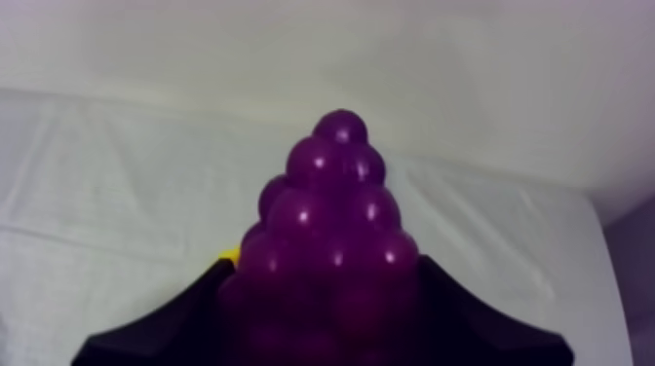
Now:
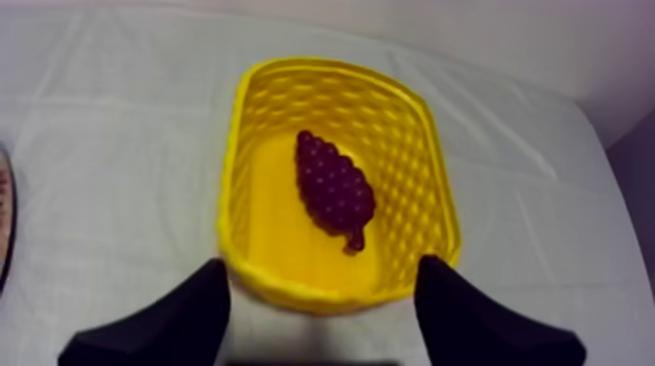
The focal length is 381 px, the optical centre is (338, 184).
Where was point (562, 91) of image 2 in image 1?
[570, 182]
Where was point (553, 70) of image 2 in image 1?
[563, 165]
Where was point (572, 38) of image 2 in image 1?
[588, 134]
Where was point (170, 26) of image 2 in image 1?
[138, 132]
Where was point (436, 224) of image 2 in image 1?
out of view
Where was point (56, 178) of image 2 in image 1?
[31, 325]
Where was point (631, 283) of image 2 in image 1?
out of view
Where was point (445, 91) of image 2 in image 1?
[443, 207]
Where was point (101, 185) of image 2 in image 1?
[77, 339]
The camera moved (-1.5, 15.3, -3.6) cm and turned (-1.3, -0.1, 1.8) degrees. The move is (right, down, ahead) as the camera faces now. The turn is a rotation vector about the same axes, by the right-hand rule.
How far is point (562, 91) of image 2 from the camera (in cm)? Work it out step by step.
Match in image 1: (570, 182)
Lens distortion: too large to triangulate
Estimated depth ≈ 64.0 cm
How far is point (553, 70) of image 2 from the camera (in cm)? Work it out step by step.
Match in image 1: (563, 165)
Lens distortion: too large to triangulate
Estimated depth ≈ 59.7 cm
